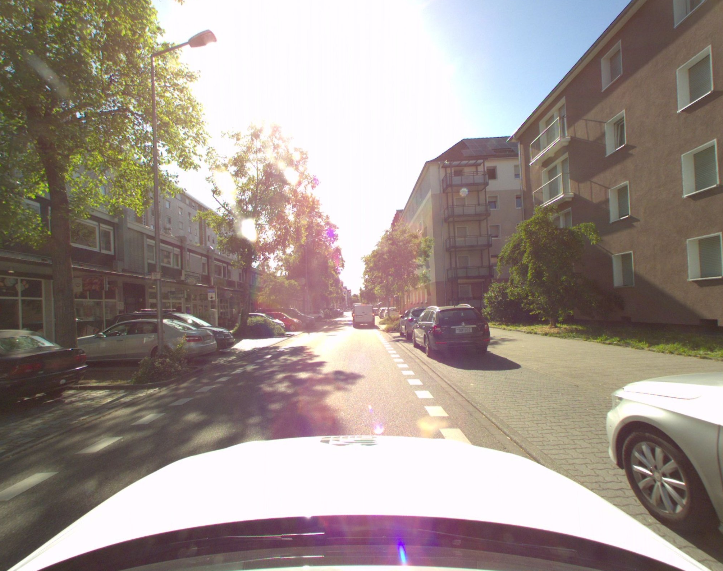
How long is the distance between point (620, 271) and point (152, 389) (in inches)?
695

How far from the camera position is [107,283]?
1610 cm

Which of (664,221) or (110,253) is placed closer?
(664,221)

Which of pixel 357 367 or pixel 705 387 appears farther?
pixel 357 367

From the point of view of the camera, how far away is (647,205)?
1369cm

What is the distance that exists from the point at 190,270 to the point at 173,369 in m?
22.4

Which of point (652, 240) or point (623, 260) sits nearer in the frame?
point (652, 240)

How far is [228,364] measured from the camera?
428 inches

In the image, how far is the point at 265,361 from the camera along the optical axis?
11068 mm

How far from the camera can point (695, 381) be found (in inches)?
92.6

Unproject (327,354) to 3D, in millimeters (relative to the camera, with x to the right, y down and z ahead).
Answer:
(-1166, 2314, 11588)

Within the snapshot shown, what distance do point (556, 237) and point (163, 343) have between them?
15259 mm

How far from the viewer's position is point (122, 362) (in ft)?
33.9

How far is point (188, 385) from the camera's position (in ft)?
25.6

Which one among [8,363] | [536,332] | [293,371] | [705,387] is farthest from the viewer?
[536,332]

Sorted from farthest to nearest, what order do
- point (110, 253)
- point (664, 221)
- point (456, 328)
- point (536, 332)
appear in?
point (110, 253) → point (536, 332) → point (664, 221) → point (456, 328)

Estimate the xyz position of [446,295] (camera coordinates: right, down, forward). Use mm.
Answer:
(7974, 1005, 33757)

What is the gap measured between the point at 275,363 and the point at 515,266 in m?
13.5

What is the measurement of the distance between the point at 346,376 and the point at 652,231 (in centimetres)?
1300

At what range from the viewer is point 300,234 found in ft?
78.2

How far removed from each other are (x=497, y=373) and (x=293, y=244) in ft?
63.9

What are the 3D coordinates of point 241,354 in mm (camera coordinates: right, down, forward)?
(-4772, 2682, 13390)

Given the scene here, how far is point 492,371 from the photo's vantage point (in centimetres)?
785
